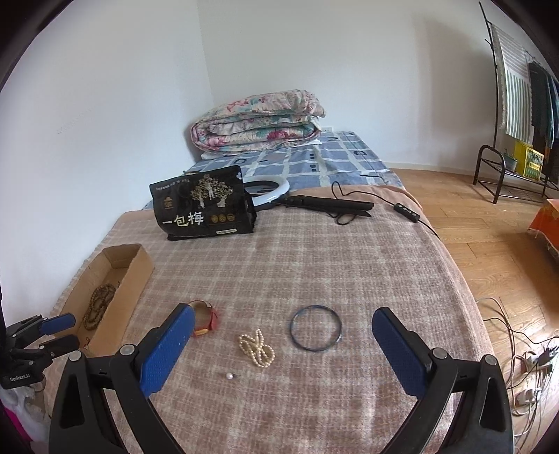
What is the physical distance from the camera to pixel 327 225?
44.8cm

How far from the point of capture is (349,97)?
48.37 inches

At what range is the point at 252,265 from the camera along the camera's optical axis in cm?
38.4

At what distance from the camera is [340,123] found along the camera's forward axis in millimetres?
1368

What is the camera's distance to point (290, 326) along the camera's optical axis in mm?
276

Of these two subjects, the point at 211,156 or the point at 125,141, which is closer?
the point at 125,141

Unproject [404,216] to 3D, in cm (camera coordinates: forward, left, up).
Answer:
(43.8, -28.6, 6.0)

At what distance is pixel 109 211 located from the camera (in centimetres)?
60.2

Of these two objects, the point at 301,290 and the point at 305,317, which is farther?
the point at 301,290

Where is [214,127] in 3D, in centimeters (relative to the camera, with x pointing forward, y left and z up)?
(102.6, 36.8, 63.8)

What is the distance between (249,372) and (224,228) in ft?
1.012

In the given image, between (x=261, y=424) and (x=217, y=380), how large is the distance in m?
0.080

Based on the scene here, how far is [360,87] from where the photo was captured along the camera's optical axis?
1.162m

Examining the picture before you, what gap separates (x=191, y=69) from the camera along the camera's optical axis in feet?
3.212

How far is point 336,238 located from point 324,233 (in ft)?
0.102

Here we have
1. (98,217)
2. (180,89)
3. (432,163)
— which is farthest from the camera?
(432,163)

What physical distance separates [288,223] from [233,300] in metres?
0.218

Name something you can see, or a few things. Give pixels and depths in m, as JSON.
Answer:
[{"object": "plaid blanket", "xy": [314, 265], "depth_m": 0.361}, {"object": "loose pearl", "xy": [230, 376], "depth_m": 0.223}]
